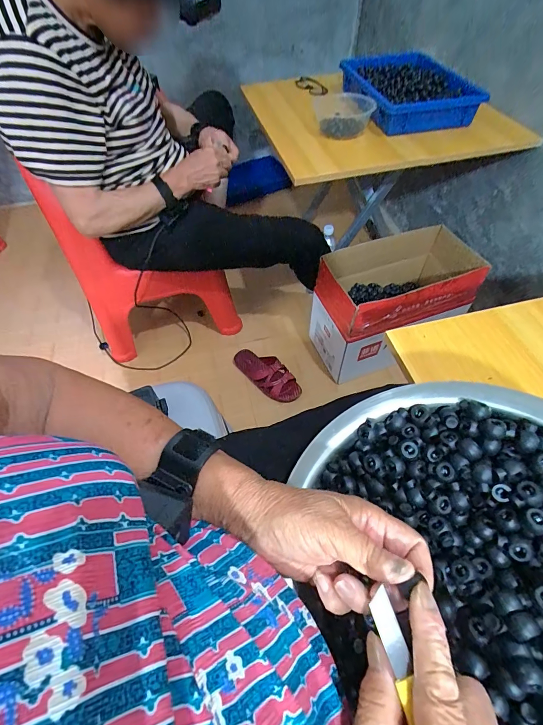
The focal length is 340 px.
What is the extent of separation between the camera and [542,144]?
82.3 centimetres

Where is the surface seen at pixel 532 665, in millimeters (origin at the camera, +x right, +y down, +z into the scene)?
(165, 191, 217)

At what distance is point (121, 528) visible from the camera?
16.9 cm

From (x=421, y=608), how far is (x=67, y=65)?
2.595ft

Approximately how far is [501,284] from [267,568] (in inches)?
42.01

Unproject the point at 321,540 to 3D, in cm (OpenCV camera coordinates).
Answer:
(3.3, 11.8, 22.8)

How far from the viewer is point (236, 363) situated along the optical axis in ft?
3.51

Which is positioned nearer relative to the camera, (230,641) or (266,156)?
(230,641)

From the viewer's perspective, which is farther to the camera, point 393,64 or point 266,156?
point 266,156

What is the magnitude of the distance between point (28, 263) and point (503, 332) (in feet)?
5.47

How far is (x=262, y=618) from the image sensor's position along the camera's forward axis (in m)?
0.21

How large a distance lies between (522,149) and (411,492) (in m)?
0.96

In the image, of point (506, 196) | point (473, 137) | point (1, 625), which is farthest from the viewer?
point (506, 196)

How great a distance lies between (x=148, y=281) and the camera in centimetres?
89.5

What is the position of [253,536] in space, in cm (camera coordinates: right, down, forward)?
(-1.4, 12.9, 25.6)

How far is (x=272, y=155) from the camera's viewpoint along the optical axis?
70.22 inches

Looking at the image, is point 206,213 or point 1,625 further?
point 206,213

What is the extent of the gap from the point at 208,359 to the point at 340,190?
817 millimetres

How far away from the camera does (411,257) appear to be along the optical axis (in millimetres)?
1015

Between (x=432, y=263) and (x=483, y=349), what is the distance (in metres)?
0.70

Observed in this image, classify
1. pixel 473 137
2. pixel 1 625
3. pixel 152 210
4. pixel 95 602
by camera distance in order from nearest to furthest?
pixel 1 625 < pixel 95 602 < pixel 152 210 < pixel 473 137

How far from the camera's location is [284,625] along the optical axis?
21.3 cm

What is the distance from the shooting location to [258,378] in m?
1.00
